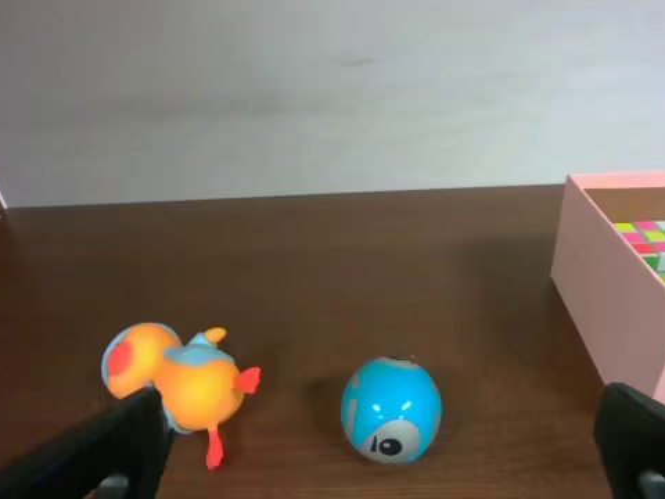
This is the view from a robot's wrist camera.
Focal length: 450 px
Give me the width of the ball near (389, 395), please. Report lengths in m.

0.056m

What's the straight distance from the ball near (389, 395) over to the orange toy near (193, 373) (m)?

0.123m

